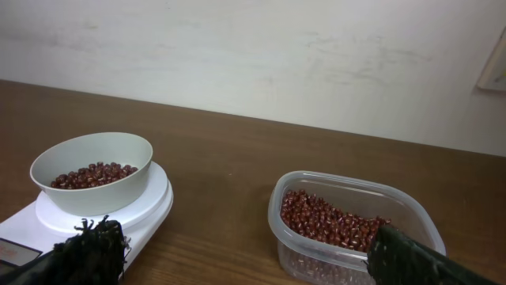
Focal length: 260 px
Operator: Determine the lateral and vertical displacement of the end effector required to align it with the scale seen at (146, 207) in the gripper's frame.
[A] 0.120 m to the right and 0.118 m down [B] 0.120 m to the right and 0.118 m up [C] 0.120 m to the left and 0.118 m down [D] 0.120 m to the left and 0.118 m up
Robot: C
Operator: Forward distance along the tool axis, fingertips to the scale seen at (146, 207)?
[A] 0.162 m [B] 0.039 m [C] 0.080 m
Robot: A
